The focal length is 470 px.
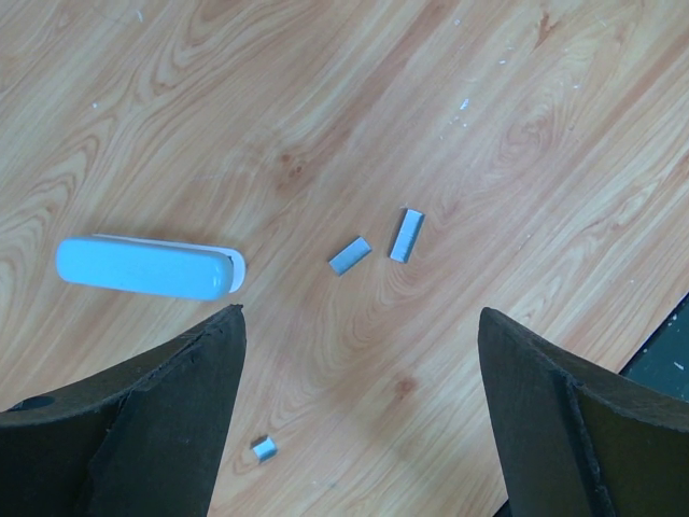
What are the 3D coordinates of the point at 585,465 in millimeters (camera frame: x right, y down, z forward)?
(41, 35, 76)

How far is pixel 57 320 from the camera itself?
0.319 m

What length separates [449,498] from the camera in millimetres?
333

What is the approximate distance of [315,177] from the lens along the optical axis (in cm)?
31.4

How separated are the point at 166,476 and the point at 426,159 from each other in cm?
26.4

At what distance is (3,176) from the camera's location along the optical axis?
0.311 m

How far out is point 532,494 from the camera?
0.100 m

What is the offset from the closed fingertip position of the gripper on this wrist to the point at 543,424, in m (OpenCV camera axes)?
(0.036, 0.016, -0.055)

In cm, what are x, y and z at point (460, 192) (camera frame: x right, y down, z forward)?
(7.9, -4.5, 31.5)

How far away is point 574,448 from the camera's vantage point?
0.080 meters

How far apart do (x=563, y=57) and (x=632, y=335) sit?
0.661 feet

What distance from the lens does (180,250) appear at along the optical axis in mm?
271

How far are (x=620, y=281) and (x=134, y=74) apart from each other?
36.0 centimetres

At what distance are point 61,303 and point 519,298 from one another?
31.3cm

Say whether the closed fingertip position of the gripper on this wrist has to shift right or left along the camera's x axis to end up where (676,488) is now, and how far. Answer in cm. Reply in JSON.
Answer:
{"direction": "right", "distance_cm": 3.6}

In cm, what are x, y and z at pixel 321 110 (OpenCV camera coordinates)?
(-1.5, -9.8, 31.0)

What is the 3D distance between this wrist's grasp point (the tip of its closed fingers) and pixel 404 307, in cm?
17.7

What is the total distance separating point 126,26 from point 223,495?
32.4cm

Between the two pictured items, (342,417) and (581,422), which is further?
(342,417)

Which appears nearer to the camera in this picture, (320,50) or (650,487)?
(650,487)

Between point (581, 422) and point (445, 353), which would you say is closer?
point (581, 422)

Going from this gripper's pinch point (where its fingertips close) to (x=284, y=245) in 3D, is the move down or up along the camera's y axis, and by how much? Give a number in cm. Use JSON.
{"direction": "up", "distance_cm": 2.8}

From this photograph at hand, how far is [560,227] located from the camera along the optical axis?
1.043ft

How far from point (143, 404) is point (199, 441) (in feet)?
0.107

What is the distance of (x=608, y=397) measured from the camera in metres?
0.078
